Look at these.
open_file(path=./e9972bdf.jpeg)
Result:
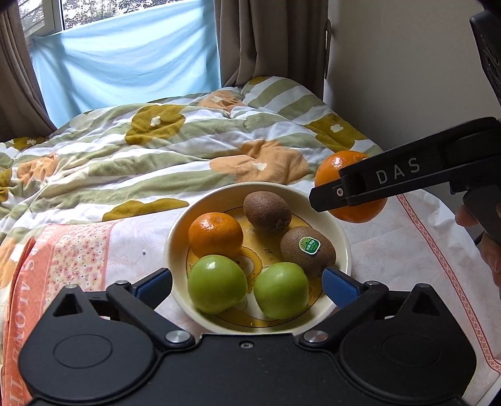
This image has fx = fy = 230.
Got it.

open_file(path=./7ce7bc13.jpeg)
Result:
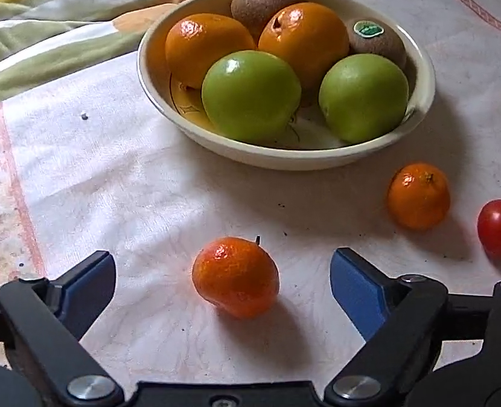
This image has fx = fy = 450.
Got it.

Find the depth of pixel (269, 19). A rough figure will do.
0.31 meters

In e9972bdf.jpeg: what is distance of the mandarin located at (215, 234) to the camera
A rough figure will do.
0.23 meters

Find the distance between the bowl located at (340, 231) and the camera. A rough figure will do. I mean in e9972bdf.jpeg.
0.25 meters

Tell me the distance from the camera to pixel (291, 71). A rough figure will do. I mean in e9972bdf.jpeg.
1.13 meters

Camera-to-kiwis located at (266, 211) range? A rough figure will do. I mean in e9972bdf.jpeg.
0.26 meters

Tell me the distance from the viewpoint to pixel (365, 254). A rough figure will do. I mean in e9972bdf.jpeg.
0.27 meters

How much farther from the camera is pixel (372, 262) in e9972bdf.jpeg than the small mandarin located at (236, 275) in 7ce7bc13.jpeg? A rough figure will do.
0.07 meters

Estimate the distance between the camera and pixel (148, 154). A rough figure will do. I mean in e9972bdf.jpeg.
0.70 meters

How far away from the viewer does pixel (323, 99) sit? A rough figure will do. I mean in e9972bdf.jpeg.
1.26 meters

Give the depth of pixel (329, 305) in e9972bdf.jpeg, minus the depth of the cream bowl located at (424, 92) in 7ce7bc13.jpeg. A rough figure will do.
-0.07 meters

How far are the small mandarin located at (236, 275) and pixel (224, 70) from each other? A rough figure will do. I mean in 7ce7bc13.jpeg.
0.12 meters

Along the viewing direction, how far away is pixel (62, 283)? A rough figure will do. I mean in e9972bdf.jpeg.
0.24 meters

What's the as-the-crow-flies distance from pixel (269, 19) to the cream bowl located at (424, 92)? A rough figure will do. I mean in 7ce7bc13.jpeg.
0.12 meters

